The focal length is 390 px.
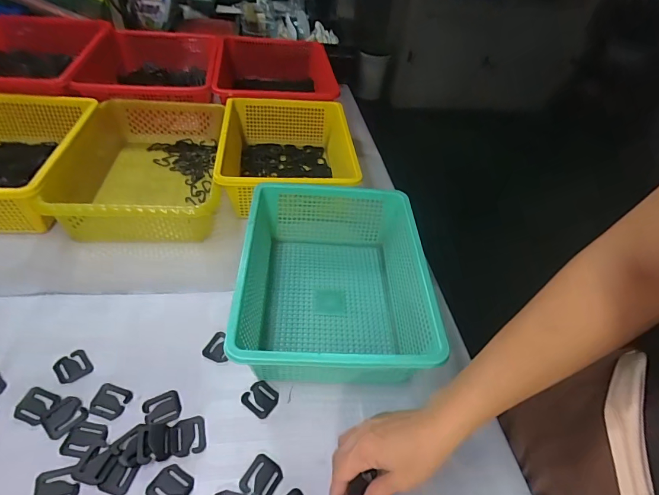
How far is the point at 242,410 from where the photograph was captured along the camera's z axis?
0.447m

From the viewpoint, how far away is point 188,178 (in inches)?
28.83

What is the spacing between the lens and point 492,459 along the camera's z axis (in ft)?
1.412

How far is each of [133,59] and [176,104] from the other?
37.1 cm

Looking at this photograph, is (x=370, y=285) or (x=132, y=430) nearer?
(x=132, y=430)

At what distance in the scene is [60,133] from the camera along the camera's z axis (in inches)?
29.64

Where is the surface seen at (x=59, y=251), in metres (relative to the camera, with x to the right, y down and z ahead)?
(-0.413, 0.007, 0.589)

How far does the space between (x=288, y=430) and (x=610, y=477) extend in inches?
11.85

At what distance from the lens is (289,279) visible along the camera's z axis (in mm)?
588

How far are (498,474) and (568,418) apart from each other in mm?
107

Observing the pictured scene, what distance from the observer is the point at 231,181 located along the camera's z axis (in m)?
0.593

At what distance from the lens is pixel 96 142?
2.580ft

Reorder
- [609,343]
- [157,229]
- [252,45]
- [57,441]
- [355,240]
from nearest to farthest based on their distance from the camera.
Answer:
[609,343] < [57,441] < [157,229] < [355,240] < [252,45]

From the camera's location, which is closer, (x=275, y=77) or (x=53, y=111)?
(x=53, y=111)

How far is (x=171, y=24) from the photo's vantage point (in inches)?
43.16

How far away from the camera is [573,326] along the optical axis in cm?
31.5

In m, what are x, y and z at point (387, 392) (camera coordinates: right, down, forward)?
(0.072, 0.180, 0.479)

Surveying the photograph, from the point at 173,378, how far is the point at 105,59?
85.8cm

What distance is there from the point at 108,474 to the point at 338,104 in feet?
2.372

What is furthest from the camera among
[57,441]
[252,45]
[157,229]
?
[252,45]

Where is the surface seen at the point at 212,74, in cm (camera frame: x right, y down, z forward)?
(-32.3, -47.7, 106.4)

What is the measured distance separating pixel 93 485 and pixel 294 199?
420mm

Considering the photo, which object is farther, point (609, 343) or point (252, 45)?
point (252, 45)
